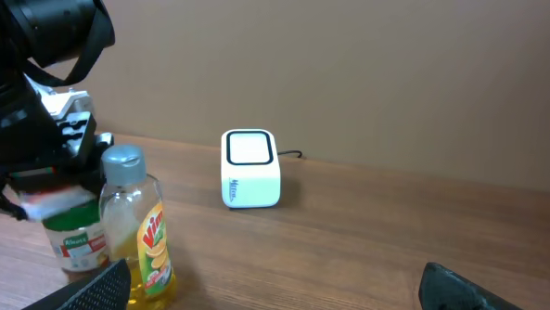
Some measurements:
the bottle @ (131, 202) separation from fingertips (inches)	7
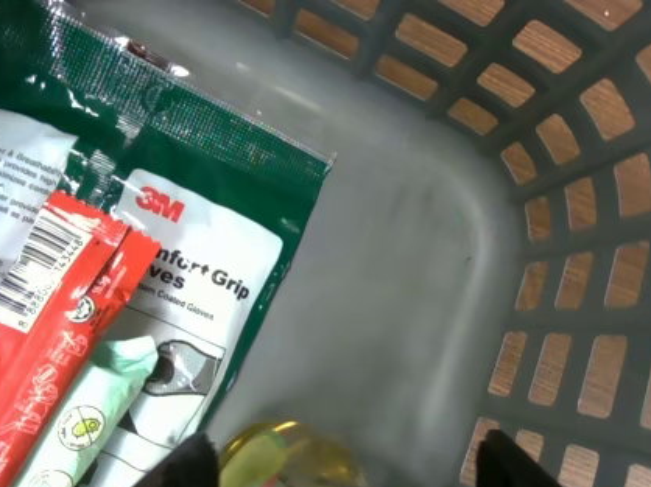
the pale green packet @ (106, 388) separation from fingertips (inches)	4
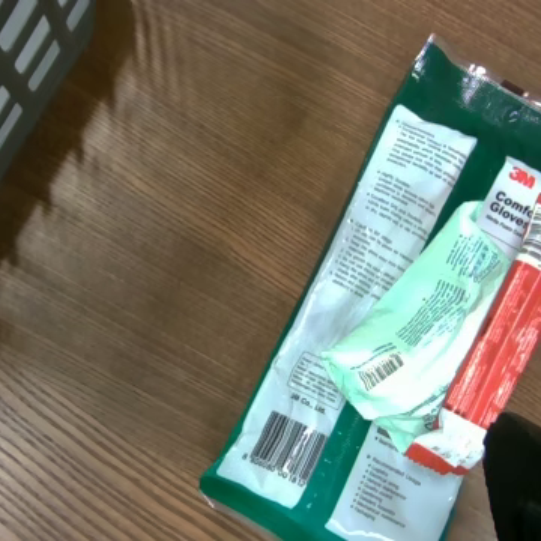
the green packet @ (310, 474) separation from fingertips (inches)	8
